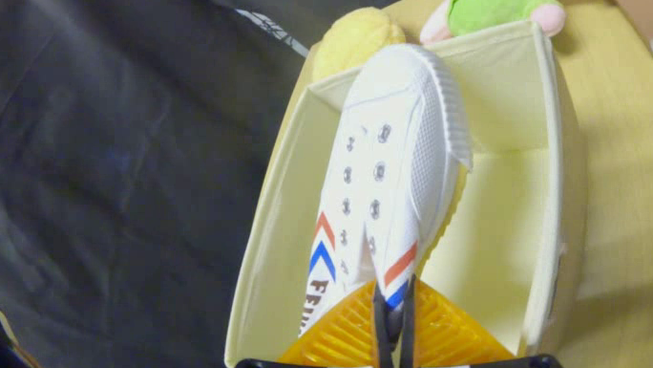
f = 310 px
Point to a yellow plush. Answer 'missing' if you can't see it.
(355, 42)
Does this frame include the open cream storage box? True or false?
True.
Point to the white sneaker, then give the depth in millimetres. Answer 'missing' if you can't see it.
(389, 170), 127mm
